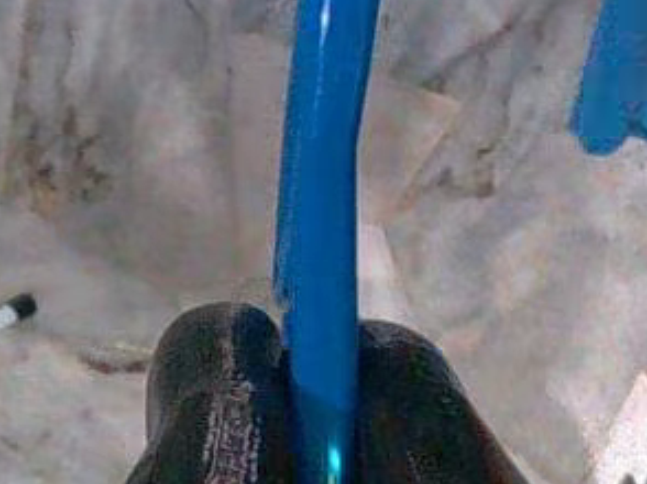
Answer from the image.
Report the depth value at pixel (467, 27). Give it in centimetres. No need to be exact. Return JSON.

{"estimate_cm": 113}

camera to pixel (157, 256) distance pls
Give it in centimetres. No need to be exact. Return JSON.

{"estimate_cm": 98}

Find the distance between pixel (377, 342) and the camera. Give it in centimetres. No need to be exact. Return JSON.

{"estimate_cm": 8}

